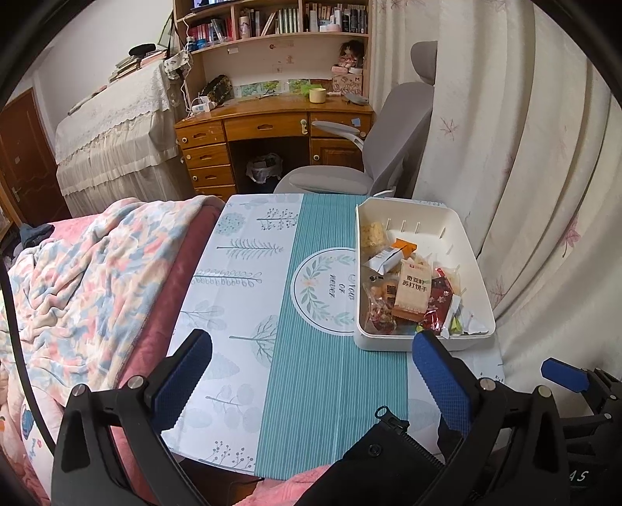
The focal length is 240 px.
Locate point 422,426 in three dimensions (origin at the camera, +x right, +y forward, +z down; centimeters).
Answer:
(18.3, 29.1, 26.4)

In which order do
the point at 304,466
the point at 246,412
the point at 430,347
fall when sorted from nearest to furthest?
the point at 430,347 → the point at 304,466 → the point at 246,412

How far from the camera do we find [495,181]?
36.2 cm

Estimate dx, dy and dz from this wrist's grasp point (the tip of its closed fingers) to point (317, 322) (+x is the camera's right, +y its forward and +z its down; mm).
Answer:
(14, 293, 70)

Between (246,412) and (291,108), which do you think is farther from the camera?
(291,108)

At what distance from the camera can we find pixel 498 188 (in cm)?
35.6

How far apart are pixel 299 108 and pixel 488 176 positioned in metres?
1.070

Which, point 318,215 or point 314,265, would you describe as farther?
point 318,215

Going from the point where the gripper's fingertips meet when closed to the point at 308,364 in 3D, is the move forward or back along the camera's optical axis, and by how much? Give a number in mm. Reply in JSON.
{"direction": "forward", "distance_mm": 245}

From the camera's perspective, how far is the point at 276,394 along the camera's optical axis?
1.125 ft

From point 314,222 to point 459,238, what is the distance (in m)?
0.351

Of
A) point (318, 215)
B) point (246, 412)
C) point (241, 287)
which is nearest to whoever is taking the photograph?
point (246, 412)

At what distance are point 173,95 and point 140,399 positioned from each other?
1.757 metres

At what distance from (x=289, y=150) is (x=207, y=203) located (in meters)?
1.079

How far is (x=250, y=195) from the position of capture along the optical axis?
0.672 metres

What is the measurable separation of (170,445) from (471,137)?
0.922 metres

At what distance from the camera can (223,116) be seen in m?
1.121

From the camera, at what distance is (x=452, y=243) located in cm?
48.9

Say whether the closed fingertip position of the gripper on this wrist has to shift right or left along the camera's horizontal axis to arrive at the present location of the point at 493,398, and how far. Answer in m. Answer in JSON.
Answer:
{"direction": "right", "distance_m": 0.066}

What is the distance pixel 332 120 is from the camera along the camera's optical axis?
1.127 metres

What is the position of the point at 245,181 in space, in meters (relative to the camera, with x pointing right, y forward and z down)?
(-0.466, 1.626, -0.598)

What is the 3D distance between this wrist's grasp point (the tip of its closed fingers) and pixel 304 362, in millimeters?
278

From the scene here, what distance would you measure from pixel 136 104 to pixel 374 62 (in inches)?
58.91

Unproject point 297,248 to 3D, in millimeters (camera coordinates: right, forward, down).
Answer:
(-27, 537, -35)

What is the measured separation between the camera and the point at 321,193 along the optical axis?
665 millimetres

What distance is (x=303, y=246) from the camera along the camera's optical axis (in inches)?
21.28

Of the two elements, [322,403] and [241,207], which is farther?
[241,207]
